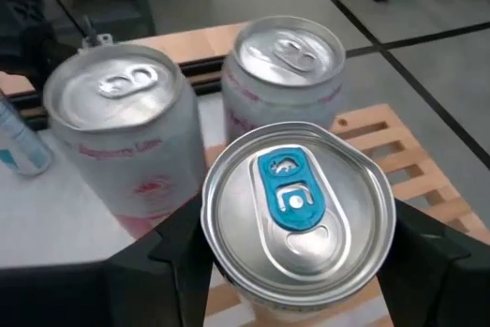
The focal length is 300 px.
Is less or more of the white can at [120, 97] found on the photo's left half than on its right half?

more

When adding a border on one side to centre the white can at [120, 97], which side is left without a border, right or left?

right

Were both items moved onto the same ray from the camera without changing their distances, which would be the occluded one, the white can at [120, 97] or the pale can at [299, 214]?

the white can

